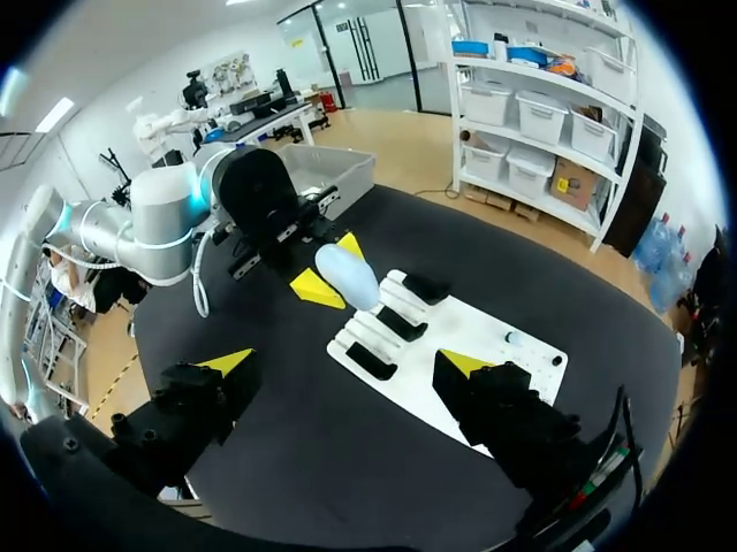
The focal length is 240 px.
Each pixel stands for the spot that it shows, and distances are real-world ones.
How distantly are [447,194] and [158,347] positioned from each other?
1824 mm

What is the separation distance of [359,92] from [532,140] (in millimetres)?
3511

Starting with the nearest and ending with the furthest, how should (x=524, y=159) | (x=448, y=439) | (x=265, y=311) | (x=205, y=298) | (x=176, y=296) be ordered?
(x=448, y=439) → (x=265, y=311) → (x=205, y=298) → (x=176, y=296) → (x=524, y=159)

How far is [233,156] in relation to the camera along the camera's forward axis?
170 millimetres

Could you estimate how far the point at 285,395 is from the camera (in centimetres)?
28.1

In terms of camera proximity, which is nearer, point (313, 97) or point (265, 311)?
point (265, 311)

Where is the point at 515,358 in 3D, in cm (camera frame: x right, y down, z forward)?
(19.8, 11.1, 23.7)

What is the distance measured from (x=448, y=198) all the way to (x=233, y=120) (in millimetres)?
1820

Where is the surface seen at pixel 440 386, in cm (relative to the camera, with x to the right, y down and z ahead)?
(3.8, 5.2, 9.3)

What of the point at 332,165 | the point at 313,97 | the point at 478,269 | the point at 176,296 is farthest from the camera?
the point at 313,97

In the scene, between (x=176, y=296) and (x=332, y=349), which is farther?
(x=176, y=296)

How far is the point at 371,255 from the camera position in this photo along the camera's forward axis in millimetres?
406

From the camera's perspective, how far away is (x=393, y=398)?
9.84 inches

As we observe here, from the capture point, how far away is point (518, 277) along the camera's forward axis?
312mm

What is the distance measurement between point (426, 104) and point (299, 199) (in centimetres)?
368.4

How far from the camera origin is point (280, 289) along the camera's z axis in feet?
1.307

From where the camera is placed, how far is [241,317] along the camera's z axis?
375 millimetres

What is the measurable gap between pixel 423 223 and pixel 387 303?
18.1cm

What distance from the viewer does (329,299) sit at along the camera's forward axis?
0.178 meters

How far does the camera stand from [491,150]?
124.9 centimetres

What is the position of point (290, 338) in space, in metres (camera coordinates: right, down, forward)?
(-0.092, 0.102, 0.335)

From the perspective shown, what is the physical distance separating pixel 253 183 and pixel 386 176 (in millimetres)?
1949
